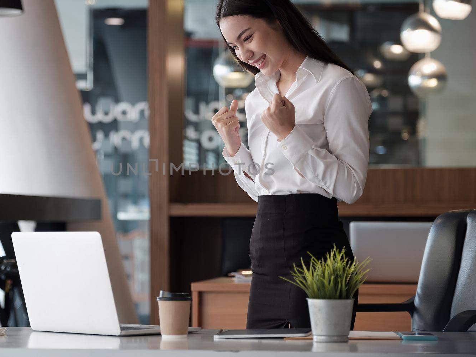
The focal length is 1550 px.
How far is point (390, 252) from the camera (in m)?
6.107
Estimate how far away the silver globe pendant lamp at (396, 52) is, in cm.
1115.1
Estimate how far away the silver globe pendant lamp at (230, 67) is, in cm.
957.6
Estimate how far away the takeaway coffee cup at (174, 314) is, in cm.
370.1
